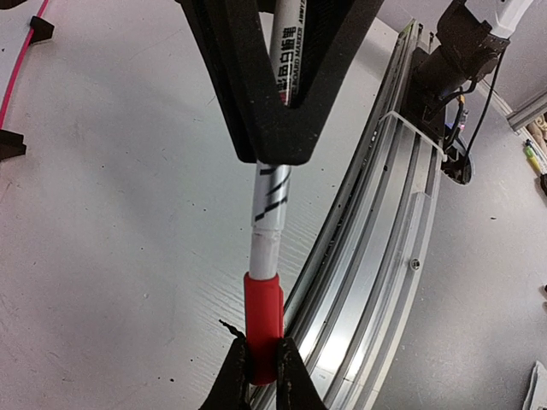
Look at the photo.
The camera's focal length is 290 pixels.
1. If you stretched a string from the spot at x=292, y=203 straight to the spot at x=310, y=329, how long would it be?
Approximately 0.106m
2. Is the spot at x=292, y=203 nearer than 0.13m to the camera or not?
No
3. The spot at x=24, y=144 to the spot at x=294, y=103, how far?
Approximately 0.239m
